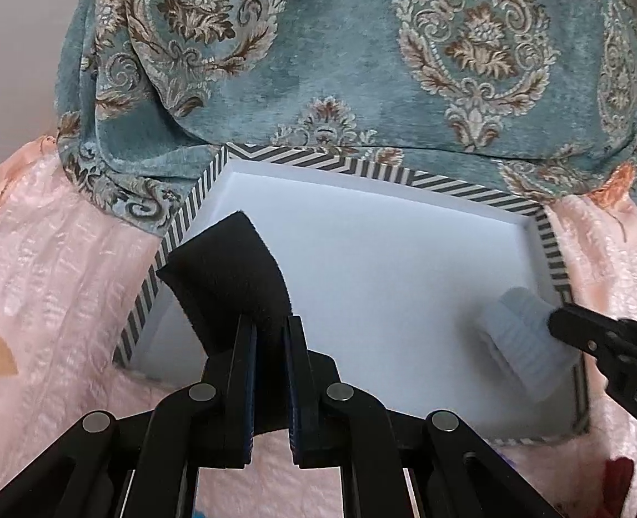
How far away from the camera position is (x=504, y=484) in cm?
5.1

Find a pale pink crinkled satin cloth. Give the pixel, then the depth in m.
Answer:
(10, 282), 0.220 m

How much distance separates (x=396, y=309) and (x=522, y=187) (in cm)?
24.0

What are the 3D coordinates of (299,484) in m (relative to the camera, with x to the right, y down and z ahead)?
(-0.006, 0.134, 0.172)

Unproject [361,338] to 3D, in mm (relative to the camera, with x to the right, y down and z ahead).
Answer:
(31, 55, 237)

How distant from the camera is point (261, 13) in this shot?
25.1 centimetres

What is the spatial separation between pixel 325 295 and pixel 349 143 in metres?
0.163

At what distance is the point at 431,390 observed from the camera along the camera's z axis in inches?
8.52

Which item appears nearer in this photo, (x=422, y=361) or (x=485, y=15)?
(x=422, y=361)

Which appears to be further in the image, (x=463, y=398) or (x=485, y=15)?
(x=485, y=15)

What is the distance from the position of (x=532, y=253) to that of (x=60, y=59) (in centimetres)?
51.8

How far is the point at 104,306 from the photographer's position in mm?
215

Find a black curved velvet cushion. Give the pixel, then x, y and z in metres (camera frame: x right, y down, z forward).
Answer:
[224,265], at (-0.036, 0.003, 0.129)

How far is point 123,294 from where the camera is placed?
9.11 inches

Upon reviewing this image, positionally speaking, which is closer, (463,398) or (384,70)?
(463,398)

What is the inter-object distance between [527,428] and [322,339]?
17.5 centimetres

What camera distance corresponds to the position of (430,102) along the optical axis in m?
0.321

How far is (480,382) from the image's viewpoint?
0.725ft

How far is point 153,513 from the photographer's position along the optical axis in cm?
4.1
